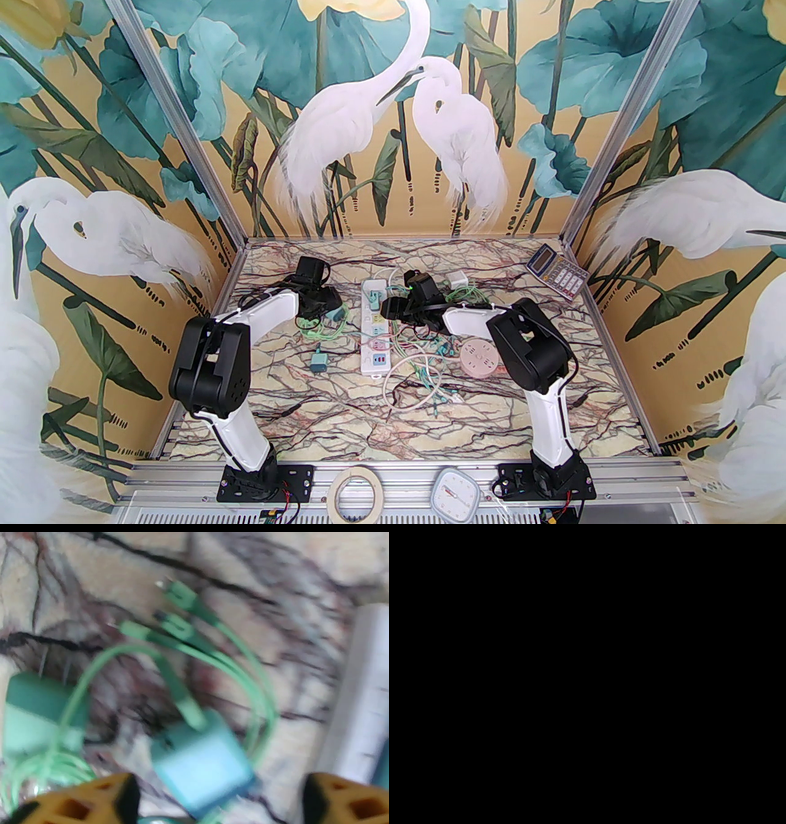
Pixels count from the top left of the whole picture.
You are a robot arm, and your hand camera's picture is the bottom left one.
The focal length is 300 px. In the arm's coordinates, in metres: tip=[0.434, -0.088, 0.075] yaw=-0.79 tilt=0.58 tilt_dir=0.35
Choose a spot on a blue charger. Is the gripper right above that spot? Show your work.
Blue charger: pixel (201, 762)
Going straight down, the gripper lands at: (185, 749)
Error right in the image ≈ 0.006 m
Error up in the image ≈ -0.006 m
Image right, in the arm's axes = (cos(yaw), sin(yaw)) = (cos(-0.79), sin(-0.79)) = (0.704, -0.710)
Image up, in the arm's axes = (-sin(yaw), cos(yaw)) = (0.710, 0.704)
Move = error right × image right + error up × image up = 0.006 × (0.704, -0.710) + (-0.006) × (0.710, 0.704) = (0.000, -0.008) m
Target = tip + move = (0.434, -0.088) + (0.000, -0.008) = (0.434, -0.096) m
Length of the move = √(0.000² + (-0.008)²) = 0.008 m
Lined up (within 0.02 m)? 0.008 < 0.02, so yes
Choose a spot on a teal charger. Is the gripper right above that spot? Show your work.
Teal charger: pixel (34, 711)
Going straight down, the gripper lands at: (185, 749)
Error right in the image ≈ -0.068 m
Error up in the image ≈ 0.017 m
Image right, in the arm's axes = (cos(yaw), sin(yaw)) = (cos(-0.79), sin(-0.79)) = (0.704, -0.710)
Image up, in the arm's axes = (-sin(yaw), cos(yaw)) = (0.710, 0.704)
Move = error right × image right + error up × image up = -0.068 × (0.704, -0.710) + 0.017 × (0.710, 0.704) = (-0.036, 0.060) m
Target = tip + move = (0.434, -0.088) + (-0.036, 0.060) = (0.398, -0.028) m
Length of the move = √((-0.036)² + 0.060²) = 0.070 m
Lined up (within 0.02 m)? 0.070 ≥ 0.02, so no
